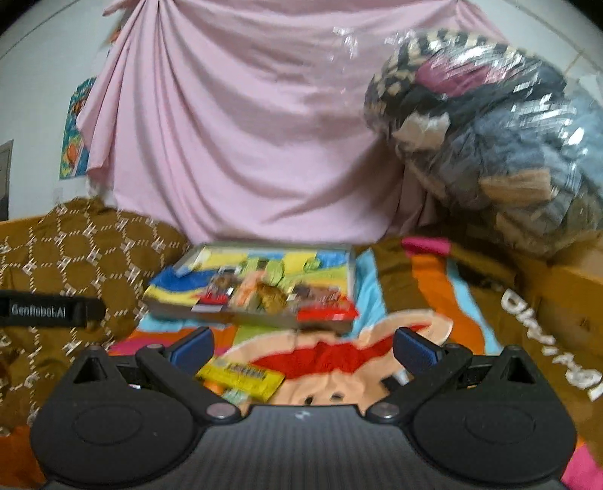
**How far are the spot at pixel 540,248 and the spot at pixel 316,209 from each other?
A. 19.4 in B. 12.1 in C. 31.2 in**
A.

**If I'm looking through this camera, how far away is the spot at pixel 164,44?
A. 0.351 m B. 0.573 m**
B.

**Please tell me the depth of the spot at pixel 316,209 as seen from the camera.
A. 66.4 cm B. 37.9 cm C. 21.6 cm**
A.

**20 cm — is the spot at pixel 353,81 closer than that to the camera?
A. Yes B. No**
B.

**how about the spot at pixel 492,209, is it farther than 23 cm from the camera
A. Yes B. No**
A.

